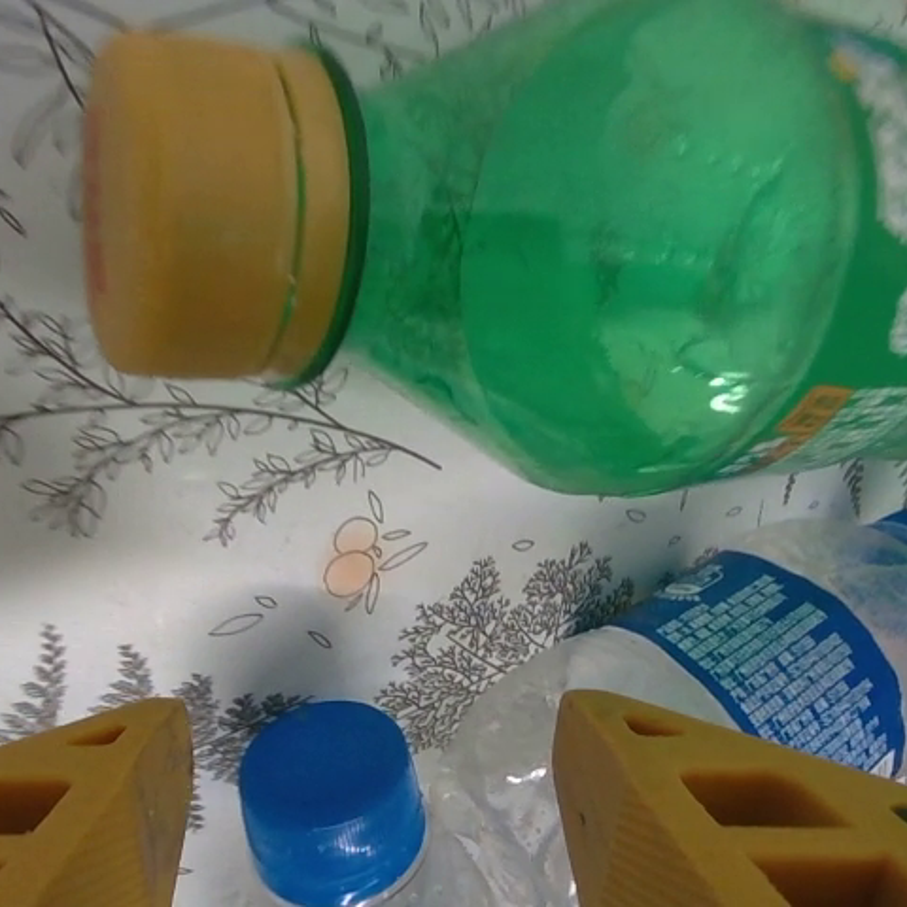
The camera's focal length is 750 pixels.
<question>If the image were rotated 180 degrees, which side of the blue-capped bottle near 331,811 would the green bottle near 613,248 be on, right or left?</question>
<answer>left</answer>
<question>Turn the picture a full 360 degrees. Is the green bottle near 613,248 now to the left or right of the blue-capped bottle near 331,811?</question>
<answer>right</answer>
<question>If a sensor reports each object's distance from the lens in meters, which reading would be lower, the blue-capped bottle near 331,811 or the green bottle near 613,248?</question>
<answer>the green bottle</answer>
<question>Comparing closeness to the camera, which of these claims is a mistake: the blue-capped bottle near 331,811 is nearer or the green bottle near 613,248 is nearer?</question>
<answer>the blue-capped bottle is nearer</answer>
